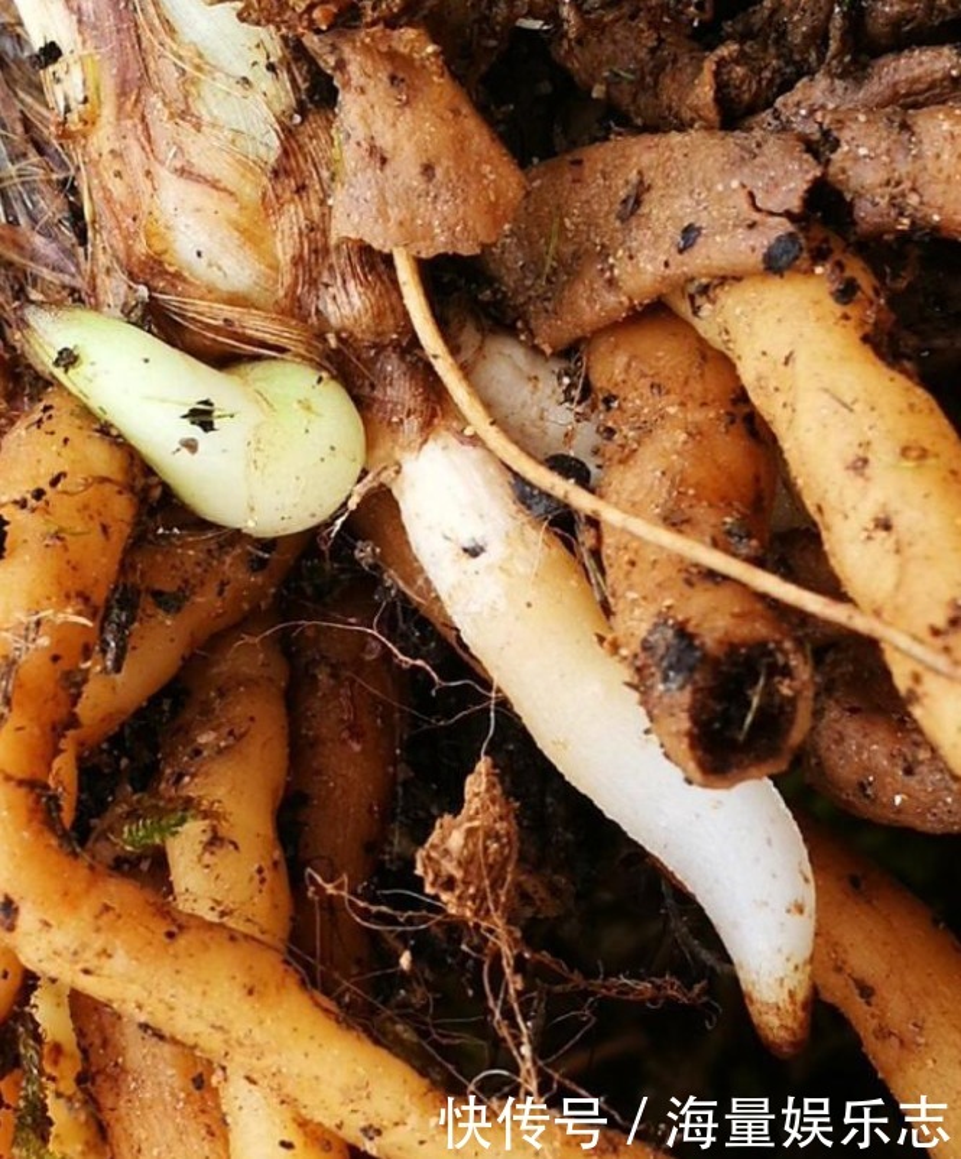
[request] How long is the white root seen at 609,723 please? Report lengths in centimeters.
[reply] The actual length of the white root seen at 609,723 is close to 5.0 cm.
